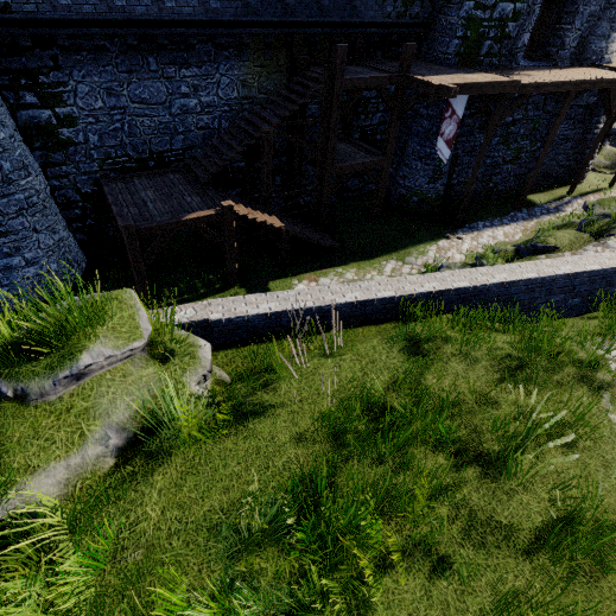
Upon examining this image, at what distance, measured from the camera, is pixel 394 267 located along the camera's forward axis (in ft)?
49.8

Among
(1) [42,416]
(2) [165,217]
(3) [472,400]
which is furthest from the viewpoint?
(2) [165,217]

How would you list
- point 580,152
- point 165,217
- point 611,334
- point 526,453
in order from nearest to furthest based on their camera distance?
1. point 526,453
2. point 611,334
3. point 165,217
4. point 580,152

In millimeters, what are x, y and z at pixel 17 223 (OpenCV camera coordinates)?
(-8743, -2530, 10905)

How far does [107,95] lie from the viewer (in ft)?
41.2

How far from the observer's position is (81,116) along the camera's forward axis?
41.1 feet

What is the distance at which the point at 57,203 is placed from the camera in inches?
540

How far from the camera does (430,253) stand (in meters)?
16.0

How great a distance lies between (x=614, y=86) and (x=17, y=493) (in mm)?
24168

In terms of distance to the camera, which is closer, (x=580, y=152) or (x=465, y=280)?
(x=465, y=280)

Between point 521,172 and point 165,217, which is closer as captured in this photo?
point 165,217

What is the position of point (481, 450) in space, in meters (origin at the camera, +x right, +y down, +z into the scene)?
(1.98, 1.64, 4.53)

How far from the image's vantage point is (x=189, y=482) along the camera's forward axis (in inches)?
155

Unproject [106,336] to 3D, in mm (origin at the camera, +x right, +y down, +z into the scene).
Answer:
(-2353, 329, 4303)

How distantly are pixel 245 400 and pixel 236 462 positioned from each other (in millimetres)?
817

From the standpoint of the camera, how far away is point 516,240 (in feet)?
56.6

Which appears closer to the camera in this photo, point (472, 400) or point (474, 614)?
point (474, 614)

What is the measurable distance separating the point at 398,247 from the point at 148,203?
10.0 meters

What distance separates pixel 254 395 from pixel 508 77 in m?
16.5

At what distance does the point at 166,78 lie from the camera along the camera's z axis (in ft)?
43.4

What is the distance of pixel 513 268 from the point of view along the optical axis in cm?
761

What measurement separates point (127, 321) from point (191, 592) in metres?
2.96

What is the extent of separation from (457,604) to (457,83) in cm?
1495
